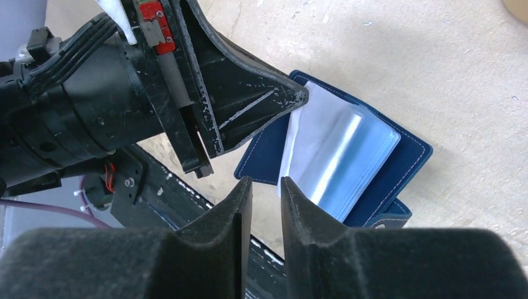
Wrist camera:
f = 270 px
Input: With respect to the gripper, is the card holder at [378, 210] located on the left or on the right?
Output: right
